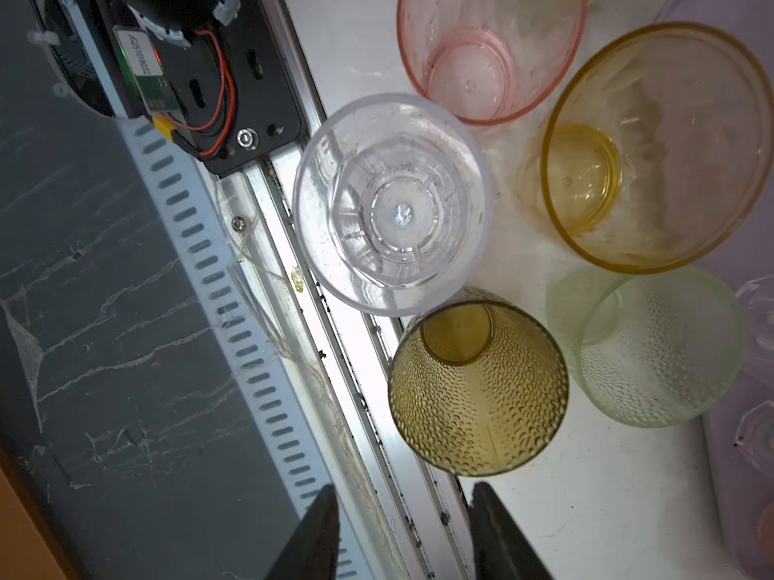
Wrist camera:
Prompt: I'm trying to aim at the pink dimpled translucent tumbler near (489,54) — tell me the sideways and up/down shift. [millimetres]
Response: 49 to the right, 122 up

Prompt: I need the approach-axis distance from the fingertips to the pale green dimpled tumbler near (650,336). [millimetres]
Response: 114

Prompt: Would moving the gripper 120mm in its pointing direction leave it still before the pink dimpled translucent tumbler near (489,54)?
Response: Yes.

Prompt: If the gripper were to line up with the pale green dimpled tumbler near (650,336), would it shift left or right?
Response: right

